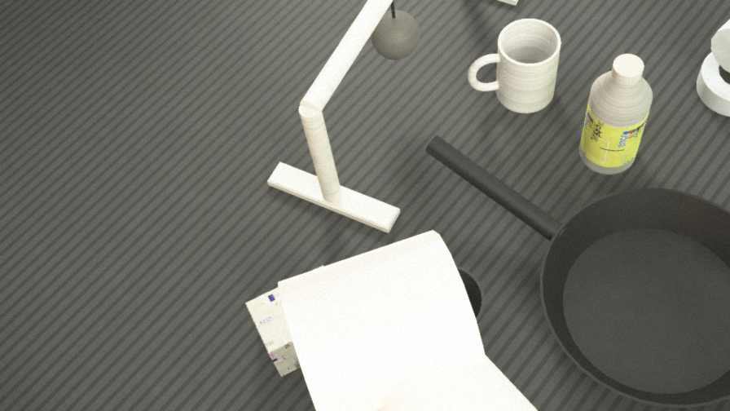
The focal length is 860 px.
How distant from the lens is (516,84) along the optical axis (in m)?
0.993

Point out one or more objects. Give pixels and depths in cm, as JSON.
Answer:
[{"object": "pan", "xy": [631, 286], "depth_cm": 90.3}, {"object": "mug", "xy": [518, 77], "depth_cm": 98.2}, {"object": "bottle", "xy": [616, 117], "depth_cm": 88.9}, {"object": "ball", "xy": [396, 35], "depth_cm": 96.4}]

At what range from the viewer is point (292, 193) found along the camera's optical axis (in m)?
1.006

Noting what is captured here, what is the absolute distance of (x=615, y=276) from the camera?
0.911 metres

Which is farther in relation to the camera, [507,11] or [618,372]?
[507,11]

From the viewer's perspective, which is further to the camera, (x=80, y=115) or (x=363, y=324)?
(x=80, y=115)

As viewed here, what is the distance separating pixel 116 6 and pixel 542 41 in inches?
23.38

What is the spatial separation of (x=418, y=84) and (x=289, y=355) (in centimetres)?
39.6

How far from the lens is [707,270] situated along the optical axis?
90.3cm

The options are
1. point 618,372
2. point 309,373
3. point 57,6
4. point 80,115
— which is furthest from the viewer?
point 57,6

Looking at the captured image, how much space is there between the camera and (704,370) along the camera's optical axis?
0.850 meters

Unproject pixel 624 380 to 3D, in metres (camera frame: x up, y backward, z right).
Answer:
(-0.174, -0.853, 0.258)

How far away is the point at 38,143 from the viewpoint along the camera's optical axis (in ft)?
3.573

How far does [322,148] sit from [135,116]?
325 millimetres

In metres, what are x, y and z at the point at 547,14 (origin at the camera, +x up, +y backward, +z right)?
(0.248, -1.111, 0.237)

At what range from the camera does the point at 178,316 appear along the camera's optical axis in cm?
94.4

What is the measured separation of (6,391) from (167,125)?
36.7 centimetres

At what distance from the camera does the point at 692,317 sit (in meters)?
0.879
